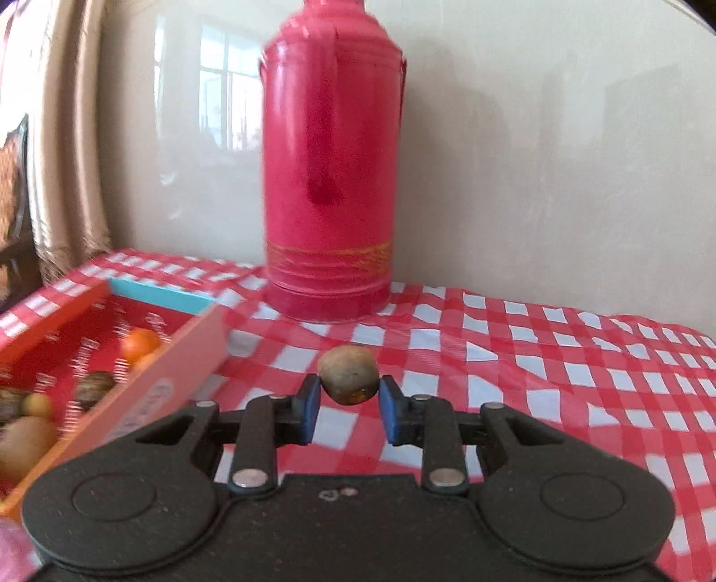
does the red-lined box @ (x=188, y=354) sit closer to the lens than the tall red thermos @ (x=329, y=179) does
yes

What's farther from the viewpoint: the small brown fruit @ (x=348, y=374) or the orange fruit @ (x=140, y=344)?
the orange fruit

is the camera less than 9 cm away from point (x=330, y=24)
no

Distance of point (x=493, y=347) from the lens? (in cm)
around 31 cm

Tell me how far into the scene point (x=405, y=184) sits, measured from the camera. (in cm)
around 41 cm

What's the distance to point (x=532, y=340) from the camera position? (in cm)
around 32 cm

